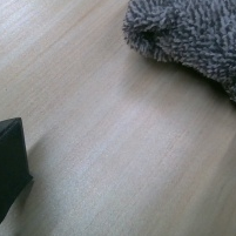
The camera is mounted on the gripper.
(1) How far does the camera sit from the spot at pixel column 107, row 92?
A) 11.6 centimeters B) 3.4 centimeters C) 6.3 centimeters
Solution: A
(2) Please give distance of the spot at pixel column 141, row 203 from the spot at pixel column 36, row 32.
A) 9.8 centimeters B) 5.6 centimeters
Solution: A
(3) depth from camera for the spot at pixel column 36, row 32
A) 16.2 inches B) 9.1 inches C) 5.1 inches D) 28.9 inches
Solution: C
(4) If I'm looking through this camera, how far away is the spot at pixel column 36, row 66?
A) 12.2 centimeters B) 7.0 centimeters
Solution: A
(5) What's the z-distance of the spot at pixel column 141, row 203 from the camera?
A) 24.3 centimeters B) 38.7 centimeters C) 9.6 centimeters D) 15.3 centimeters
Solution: C
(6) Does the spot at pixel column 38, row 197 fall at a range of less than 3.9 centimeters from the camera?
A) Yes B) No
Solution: B
